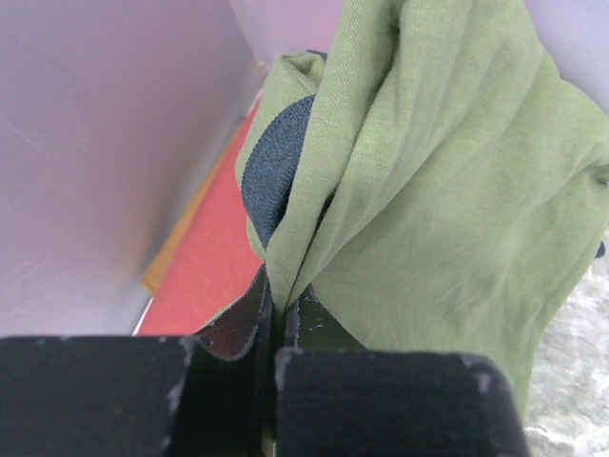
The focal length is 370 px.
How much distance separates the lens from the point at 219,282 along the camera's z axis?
0.882 feet

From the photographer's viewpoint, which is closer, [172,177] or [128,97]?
[128,97]

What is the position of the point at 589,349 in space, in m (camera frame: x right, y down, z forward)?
(0.208, 0.086, 0.268)

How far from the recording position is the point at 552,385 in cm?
26.9

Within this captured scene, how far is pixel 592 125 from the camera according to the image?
200mm

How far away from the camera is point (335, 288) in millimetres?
178

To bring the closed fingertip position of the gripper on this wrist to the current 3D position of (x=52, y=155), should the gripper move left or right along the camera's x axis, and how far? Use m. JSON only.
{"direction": "left", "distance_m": 0.128}

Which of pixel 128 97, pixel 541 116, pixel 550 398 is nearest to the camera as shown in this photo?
pixel 541 116

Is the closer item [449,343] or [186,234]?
[449,343]

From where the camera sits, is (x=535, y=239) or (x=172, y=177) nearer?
(x=535, y=239)

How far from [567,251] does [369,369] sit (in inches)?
9.95

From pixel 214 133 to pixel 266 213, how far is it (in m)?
0.241

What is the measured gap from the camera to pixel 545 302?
240mm

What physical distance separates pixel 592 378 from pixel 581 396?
0.049 ft

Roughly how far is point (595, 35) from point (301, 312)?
18.2 centimetres

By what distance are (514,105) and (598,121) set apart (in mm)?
59

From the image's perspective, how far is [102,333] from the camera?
1.047 ft

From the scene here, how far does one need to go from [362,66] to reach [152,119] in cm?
19.8

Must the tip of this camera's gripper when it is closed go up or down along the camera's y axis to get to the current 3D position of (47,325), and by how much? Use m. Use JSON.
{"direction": "down", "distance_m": 0.047}

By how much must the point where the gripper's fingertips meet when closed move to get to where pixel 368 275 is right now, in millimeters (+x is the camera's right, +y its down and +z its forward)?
(38, 4, 35)

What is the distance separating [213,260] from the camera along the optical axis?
0.272m

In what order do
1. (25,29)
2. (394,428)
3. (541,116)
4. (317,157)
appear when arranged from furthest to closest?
(541,116) > (25,29) > (317,157) > (394,428)

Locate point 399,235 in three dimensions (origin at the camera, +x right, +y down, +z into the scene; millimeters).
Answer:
(46, 2, 179)

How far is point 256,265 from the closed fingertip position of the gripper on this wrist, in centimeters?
12.0

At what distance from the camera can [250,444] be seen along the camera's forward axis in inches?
2.73

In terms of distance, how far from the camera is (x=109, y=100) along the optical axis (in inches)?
8.45

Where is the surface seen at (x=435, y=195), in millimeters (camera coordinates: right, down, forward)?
(63, -17, 177)
